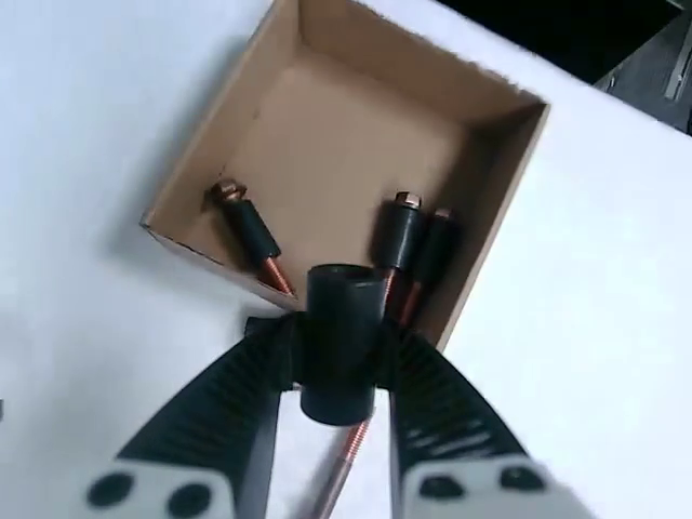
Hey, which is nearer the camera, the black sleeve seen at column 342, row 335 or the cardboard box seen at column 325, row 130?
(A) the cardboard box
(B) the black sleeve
B
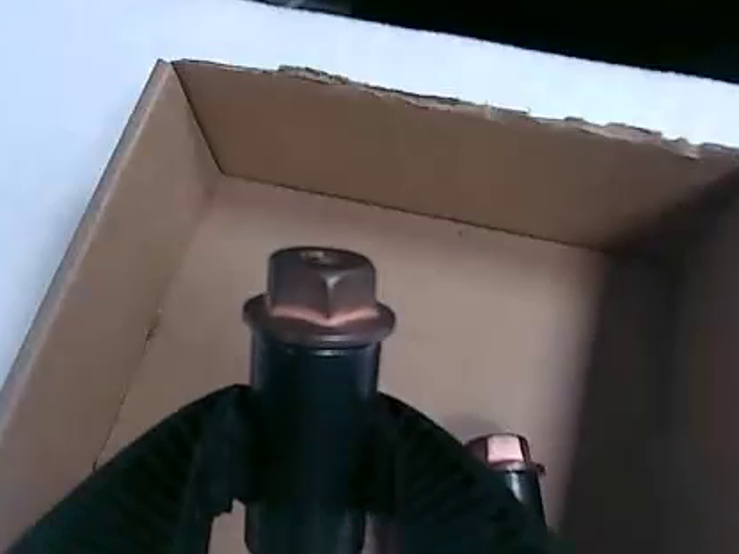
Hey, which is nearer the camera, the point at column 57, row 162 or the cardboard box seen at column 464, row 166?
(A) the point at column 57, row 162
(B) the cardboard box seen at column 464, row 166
B
